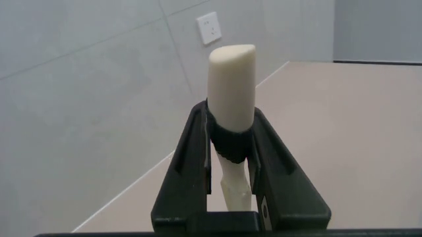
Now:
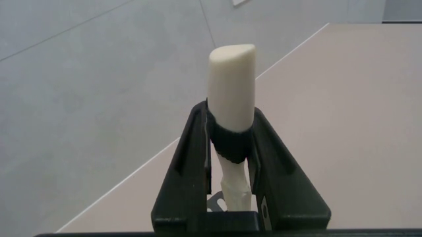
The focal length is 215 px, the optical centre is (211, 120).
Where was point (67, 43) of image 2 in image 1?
[41, 75]
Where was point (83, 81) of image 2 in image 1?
[55, 113]
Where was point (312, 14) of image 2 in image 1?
[274, 53]
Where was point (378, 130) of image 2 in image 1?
[335, 153]
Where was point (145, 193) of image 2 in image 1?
[115, 228]
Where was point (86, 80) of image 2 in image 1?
[58, 112]
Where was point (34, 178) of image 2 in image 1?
out of view
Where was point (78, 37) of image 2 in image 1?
[52, 70]
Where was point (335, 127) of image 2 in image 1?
[300, 152]
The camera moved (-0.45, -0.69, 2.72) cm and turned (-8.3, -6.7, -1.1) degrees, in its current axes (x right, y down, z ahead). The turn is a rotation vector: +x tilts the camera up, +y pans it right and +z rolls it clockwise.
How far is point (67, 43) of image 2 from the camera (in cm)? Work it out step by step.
Match in image 1: (41, 75)
Lens distortion: small
With the camera's turn undone = (41, 75) rotated by (8.3, 6.7, 1.1) degrees = (74, 43)
Shift in x = 74 − 67 = 7 px, too small to triangulate
Estimated depth ≈ 44.6 cm
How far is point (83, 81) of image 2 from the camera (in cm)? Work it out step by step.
Match in image 1: (55, 113)
Lens distortion: small
With the camera's turn undone = (55, 113) rotated by (8.3, 6.7, 1.1) degrees = (89, 80)
Shift in x = 89 − 83 = 6 px, too small to triangulate
Estimated depth ≈ 48.9 cm
